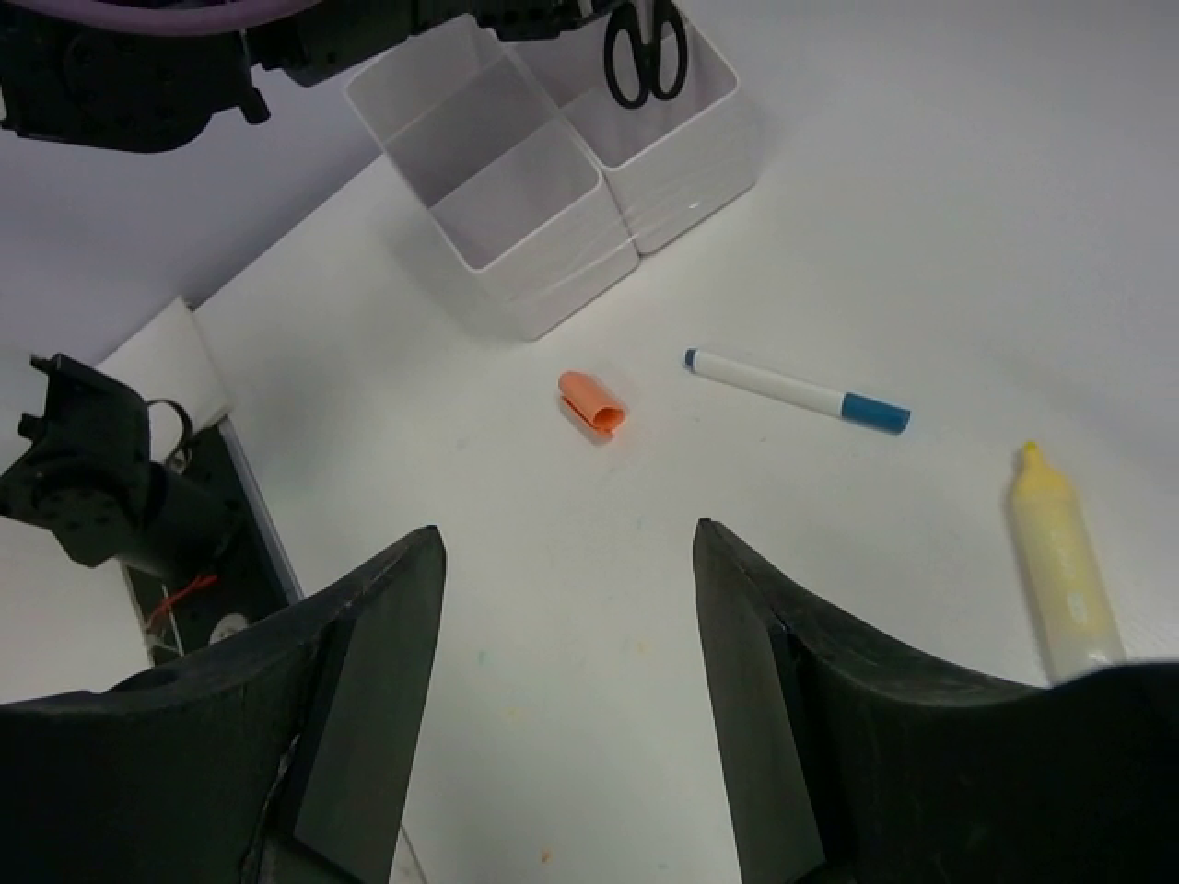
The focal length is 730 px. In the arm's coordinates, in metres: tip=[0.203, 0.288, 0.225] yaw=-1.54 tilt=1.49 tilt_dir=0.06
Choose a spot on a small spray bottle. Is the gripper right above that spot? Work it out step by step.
Small spray bottle: at (1082, 639)
Where the gripper would land: (758, 749)
Gap right in the picture ≈ 0.129 m
Gap up in the picture ≈ 0.024 m
Picture right, in the arm's axes = (cos(yaw), sin(yaw)) = (cos(-1.54), sin(-1.54)) = (0.031, -1.000)
Picture up, in the arm's axes = (-sin(yaw), cos(yaw)) = (1.000, 0.031)
Move = gap right · picture right + gap up · picture up = 0.129 · (0.031, -1.000) + 0.024 · (1.000, 0.031) = (0.028, -0.128) m
Target = tip + move = (0.203, 0.288) + (0.028, -0.128) = (0.231, 0.160) m
Length of the move = √(0.028² + (-0.128)²) = 0.131 m
Lined up (within 0.02 m)? 0.131 ≥ 0.02, so no
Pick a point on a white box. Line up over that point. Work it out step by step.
White box: at (518, 197)
Where the gripper would land: (758, 749)
Gap right in the picture ≈ -0.083 m
Gap up in the picture ≈ 0.299 m
Picture right, in the arm's axes = (cos(yaw), sin(yaw)) = (cos(-1.54), sin(-1.54)) = (0.031, -1.000)
Picture up, in the arm's axes = (-sin(yaw), cos(yaw)) = (1.000, 0.031)
Move = gap right · picture right + gap up · picture up = -0.083 · (0.031, -1.000) + 0.299 · (1.000, 0.031) = (0.296, 0.092) m
Target = tip + move = (0.203, 0.288) + (0.296, 0.092) = (0.499, 0.380) m
Length of the move = √(0.296² + 0.092²) = 0.310 m
Lined up already (within 0.02 m)? 0.310 ≥ 0.02, so no
